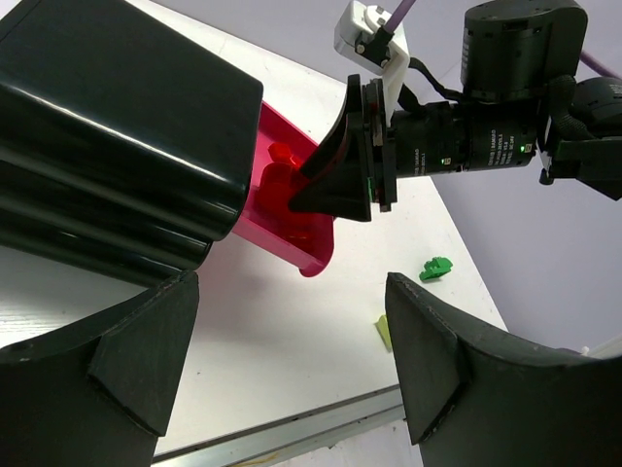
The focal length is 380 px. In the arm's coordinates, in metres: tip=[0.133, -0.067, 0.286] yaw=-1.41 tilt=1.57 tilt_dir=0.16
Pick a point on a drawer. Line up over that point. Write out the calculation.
Drawer: at (301, 242)
Spot straight below the gripper: (108, 421)
Offset right in the picture ≈ 0.102 m
Offset up in the picture ≈ 0.154 m
Picture right, in the arm's axes = (cos(yaw), sin(yaw)) = (cos(-1.41), sin(-1.41)) = (0.160, -0.987)
Picture up, in the arm's axes = (-sin(yaw), cos(yaw)) = (0.987, 0.160)
Move = offset right × picture right + offset up × picture up = 0.102 × (0.160, -0.987) + 0.154 × (0.987, 0.160) = (0.168, -0.076) m
Target = tip + move = (0.133, -0.067) + (0.168, -0.076) = (0.301, -0.143) m
Distance to move = √(0.168² + (-0.076)²) = 0.184 m
Lined up before moving (within 0.02 m)? 0.184 ≥ 0.02, so no
